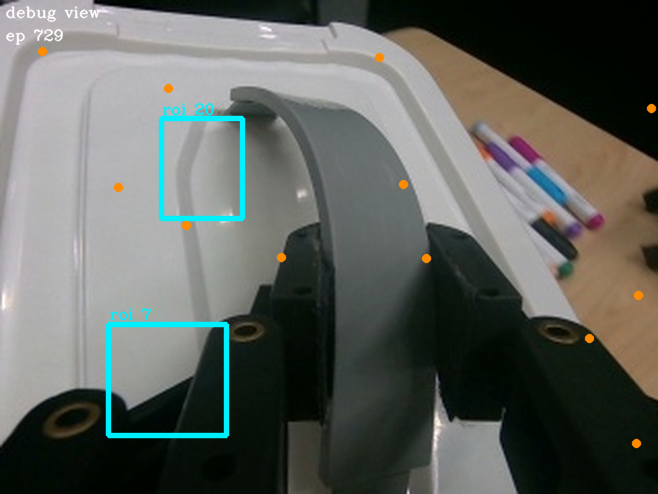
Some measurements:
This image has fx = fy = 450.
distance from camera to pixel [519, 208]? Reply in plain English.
Pixel [519, 208] lies at roughly 40.0 cm from the camera.
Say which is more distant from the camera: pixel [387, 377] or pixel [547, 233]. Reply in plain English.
Between pixel [547, 233] and pixel [387, 377], the one that lies farther from the camera is pixel [547, 233].
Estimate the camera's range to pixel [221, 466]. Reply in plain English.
The camera is separated from pixel [221, 466] by 5.1 cm.
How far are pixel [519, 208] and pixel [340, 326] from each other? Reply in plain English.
The real-world distance between pixel [519, 208] and pixel [340, 326] is approximately 36.1 cm.
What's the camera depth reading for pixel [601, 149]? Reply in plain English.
The distance from the camera to pixel [601, 149] is 49.4 cm.
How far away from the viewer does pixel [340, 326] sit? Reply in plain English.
Pixel [340, 326] sits 8.5 cm from the camera.
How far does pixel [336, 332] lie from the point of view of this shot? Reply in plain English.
Looking through the camera, pixel [336, 332] is about 8.4 cm away.
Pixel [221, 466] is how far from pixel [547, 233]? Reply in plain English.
In the real scene, pixel [547, 233] and pixel [221, 466] are separated by 38.7 cm, point to point.
